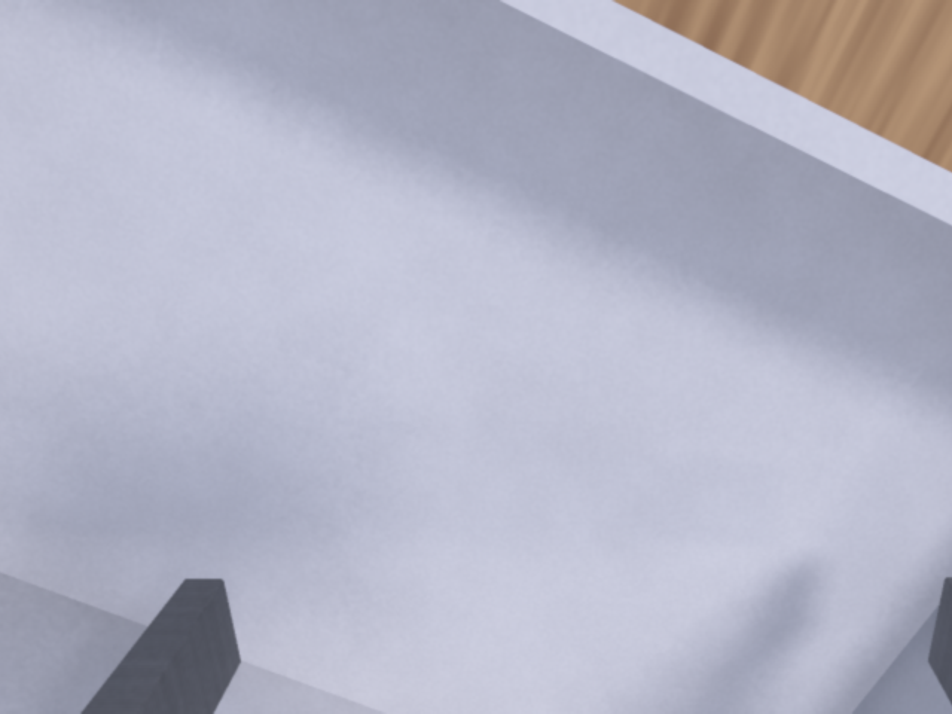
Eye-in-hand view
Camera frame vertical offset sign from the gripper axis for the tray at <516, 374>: up
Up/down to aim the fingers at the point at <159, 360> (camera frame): up
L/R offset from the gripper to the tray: left by 1 centimeter
